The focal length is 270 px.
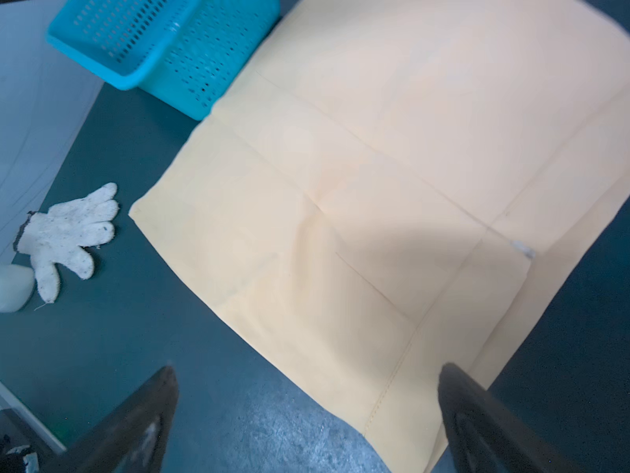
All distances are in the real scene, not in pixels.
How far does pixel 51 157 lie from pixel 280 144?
1.597 feet

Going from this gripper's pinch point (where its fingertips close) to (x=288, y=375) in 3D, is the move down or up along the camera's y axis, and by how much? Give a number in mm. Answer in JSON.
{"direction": "down", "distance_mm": 60}

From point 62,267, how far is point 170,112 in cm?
26.6

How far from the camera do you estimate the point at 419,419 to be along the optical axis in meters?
0.186

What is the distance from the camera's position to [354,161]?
10.10 inches

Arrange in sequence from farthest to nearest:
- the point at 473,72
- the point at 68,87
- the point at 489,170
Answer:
1. the point at 68,87
2. the point at 473,72
3. the point at 489,170

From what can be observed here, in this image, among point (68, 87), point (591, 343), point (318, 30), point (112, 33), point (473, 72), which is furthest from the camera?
point (68, 87)

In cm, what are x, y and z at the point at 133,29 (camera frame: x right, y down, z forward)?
(-31.7, -33.8, 44.4)

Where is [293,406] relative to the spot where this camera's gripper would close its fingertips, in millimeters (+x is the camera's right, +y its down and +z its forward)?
(-14, 80, 121)

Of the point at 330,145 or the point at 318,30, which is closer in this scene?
the point at 330,145

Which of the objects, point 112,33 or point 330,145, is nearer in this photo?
point 330,145

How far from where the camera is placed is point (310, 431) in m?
0.207

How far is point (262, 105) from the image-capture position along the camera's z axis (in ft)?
1.068

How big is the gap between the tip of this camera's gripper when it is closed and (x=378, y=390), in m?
0.128

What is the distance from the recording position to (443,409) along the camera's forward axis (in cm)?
9.3

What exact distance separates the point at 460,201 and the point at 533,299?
79 mm

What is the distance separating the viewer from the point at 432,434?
0.182 metres

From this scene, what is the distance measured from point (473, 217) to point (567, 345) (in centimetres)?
9.3

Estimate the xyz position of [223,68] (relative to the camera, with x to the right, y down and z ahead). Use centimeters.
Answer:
(-12.1, -20.7, 34.1)

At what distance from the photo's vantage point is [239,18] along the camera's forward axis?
1.042 ft

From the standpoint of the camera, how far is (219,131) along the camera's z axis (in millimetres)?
342

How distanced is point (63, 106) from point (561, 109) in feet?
2.378

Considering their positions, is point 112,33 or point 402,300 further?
point 112,33

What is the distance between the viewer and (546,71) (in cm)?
22.2

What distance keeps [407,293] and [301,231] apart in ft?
0.348

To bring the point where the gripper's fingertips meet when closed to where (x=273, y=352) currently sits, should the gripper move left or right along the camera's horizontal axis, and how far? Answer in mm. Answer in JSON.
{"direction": "left", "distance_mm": 32}

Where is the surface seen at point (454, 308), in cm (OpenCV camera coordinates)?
(10.1, 4.8, 19.7)
